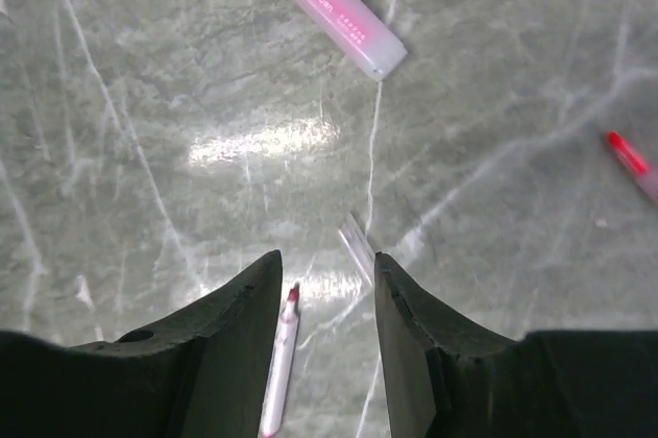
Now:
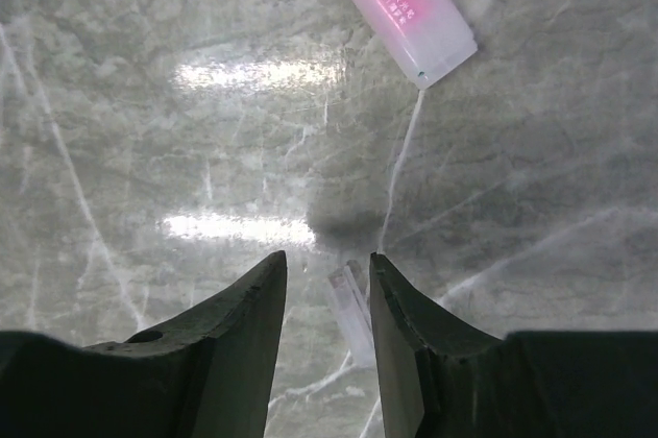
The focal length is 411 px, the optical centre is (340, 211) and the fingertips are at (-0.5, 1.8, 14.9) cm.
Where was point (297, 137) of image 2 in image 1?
[304, 127]
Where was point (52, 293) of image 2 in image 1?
[135, 277]
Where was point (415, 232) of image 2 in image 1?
[391, 180]
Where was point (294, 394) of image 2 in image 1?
[323, 329]
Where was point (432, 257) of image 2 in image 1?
[406, 196]
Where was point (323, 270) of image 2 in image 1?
[333, 220]
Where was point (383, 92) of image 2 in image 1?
[355, 89]
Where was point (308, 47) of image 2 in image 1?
[305, 69]
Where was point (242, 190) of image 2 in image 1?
[271, 171]
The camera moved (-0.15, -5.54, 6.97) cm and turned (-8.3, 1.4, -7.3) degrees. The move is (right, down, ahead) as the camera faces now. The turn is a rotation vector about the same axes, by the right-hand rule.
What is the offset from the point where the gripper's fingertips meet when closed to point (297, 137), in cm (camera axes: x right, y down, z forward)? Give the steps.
In image 1: (304, 127)
Lens distortion: small
Corrected for the turn = (304, 127) rotated by (8.3, -1.4, 7.3) degrees = (307, 58)
Disparity in y = 58 - 137 = -79 px
Pixels from centre = 58 - 211 = -153 px
Depth = (focal length × move down - pixels from centre × move ahead) / disparity = (411 × (-5.54) - (-153) × 6.97) / (-79) = (-2276.94 - (-1066.41)) / (-79) = -1210.53 / (-79) = 15.3 cm
Right of the camera = (x - centre x) × depth / focal length = (297 - 340) × 15.3 / 411 = -1.6 cm
Down from the camera = (y - centre y) × depth / focal length = (137 - 211) × 15.3 / 411 = -2.8 cm
From the fingertips = (right, down, depth) - fingertips = (-1.6, -2.8, 15.3) - (-0.5, 1.8, 14.9) = (-1.1, -4.6, 0.4) cm
If I closed now, would that point be between the fingertips? no
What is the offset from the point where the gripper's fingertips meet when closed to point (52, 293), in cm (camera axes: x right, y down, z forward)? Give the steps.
In image 1: (135, 277)
Lens distortion: small
Corrected for the turn = (135, 277) rotated by (8.3, -1.4, 7.3) degrees = (121, 190)
Disparity in y = 190 - 293 = -103 px
Pixels from centre = 190 - 211 = -21 px
Depth = (focal length × move down - pixels from centre × move ahead) / disparity = (411 × (-5.54) - (-21) × 6.97) / (-103) = (-2276.94 - (-146.37)) / (-103) = -2130.57 / (-103) = 20.7 cm
Right of the camera ≈ -14.7 cm
Down from the camera ≈ 4.2 cm
From the fingertips = (right, down, depth) - fingertips = (-14.7, 4.2, 20.7) - (-0.5, 1.8, 14.9) = (-14.2, 2.4, 5.8) cm
If I closed now, would that point be between the fingertips? no
